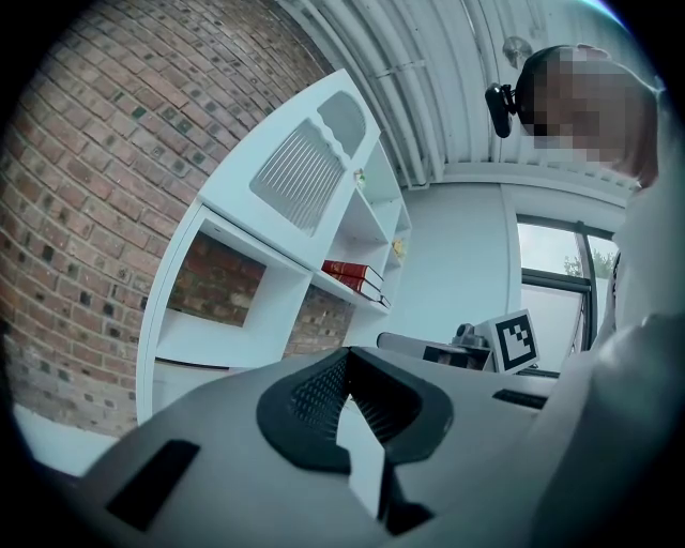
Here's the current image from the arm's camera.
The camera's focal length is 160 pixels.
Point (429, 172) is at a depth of 1324 millimetres.
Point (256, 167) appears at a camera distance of 245 millimetres.
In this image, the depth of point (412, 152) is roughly 1079 millimetres.
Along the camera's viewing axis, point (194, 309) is 410 millimetres out.
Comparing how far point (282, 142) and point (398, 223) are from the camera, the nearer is point (282, 142).
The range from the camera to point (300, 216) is 347 millimetres.
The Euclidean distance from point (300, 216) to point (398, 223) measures 896 millimetres.
